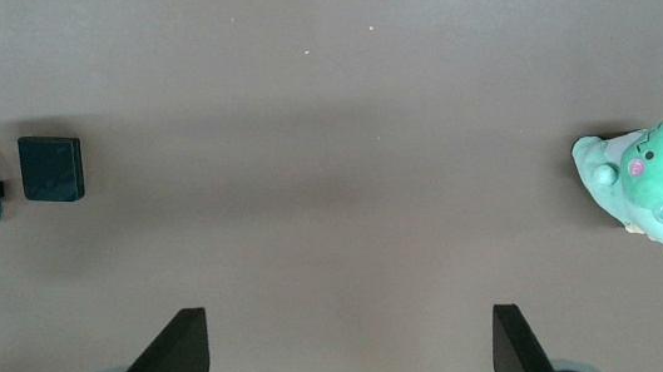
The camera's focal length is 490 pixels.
Operator: How far from the tips of my gripper is the green toy at (662, 183)? Use millimetres. Leave out the unit.
Robot: 385
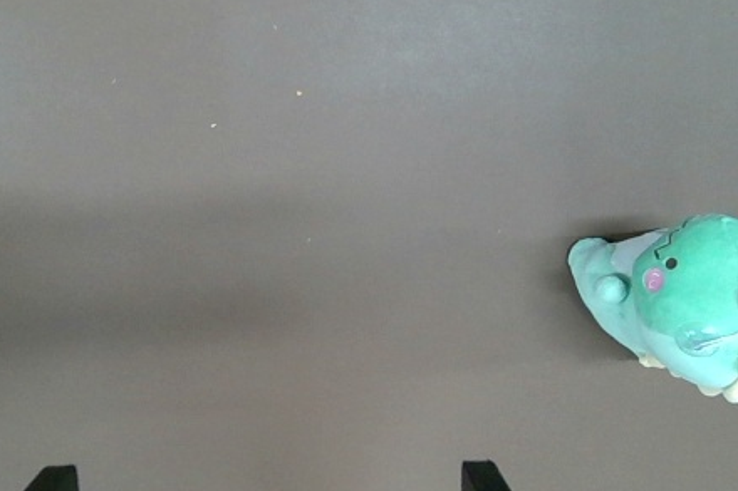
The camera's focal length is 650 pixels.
Operator: How far from the tips of my gripper is the plush? Use millimetres. Leave out the unit.
Robot: 385
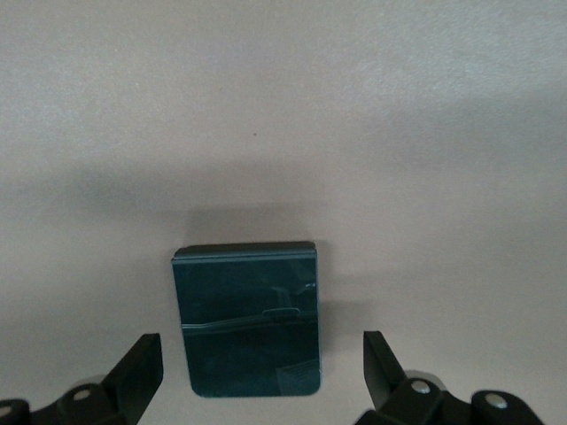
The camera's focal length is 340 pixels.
Operator: How far from the tips of my gripper is the black phone? Use millimetres. Leave out the unit.
Robot: 13
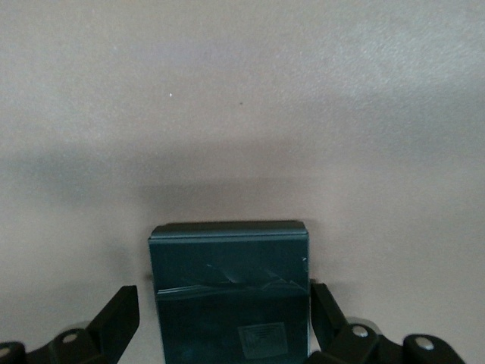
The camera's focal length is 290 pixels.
Operator: How far from the tips of my gripper is the dark phone at (231, 292)? Use millimetres. Leave out the unit.
Robot: 36
